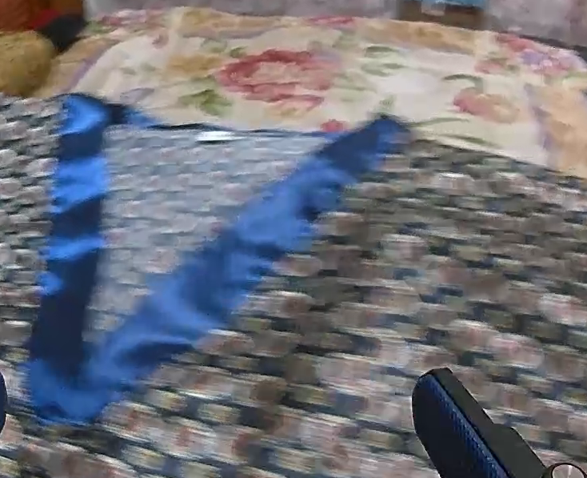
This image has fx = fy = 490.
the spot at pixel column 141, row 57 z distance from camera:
108.5 centimetres
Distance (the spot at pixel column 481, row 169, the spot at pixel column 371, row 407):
16.1 centimetres
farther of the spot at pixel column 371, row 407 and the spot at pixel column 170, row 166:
the spot at pixel column 170, row 166
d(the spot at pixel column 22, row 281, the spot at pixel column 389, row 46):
109.6 centimetres
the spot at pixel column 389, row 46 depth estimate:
112.6 centimetres
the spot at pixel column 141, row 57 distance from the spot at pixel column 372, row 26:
60.8 centimetres
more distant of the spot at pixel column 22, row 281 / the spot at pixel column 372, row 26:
the spot at pixel column 372, row 26
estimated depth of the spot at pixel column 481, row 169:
27.1 centimetres
